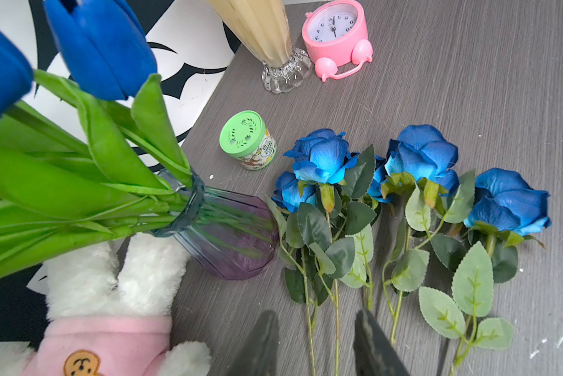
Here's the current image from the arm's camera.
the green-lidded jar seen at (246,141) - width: 0.06 m
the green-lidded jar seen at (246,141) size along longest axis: 0.08 m
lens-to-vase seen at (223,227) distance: 0.24 m
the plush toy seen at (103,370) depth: 0.25 m
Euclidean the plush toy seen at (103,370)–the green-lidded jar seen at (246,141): 0.27 m
